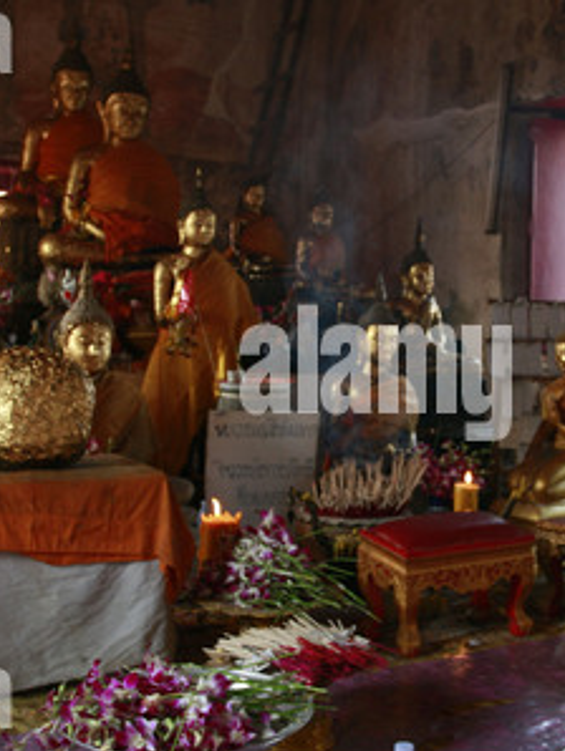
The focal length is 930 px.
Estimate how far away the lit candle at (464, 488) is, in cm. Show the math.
Endpoints: (467, 470), (465, 512)
Physical size ≈ 20.5 cm
Size in pixels = √((467 - 465)² + (512 - 470)²) = 42 px
Depth = focal length · physical size / size in pixels = 930 · 20.5 / 42 = 453.9 cm
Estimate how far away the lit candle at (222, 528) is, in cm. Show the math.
Endpoints: (216, 497), (212, 564)
Physical size ≈ 27.9 cm
Size in pixels = √((216 - 212)² + (564 - 497)²) = 67 px
Depth = focal length · physical size / size in pixels = 930 · 27.9 / 67 = 387.3 cm
